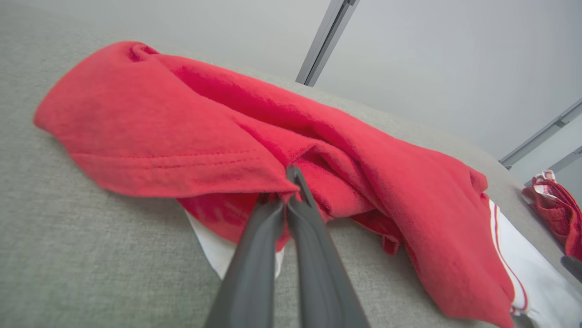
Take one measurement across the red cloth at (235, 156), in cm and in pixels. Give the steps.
Physical size ≈ 30.1 cm
Edges: (52, 89), (497, 253)
Apparent size = √((497 - 52)² + (253 - 89)²) = 474 px
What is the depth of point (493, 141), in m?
0.886
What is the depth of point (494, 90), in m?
0.722
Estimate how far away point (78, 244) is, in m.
0.094
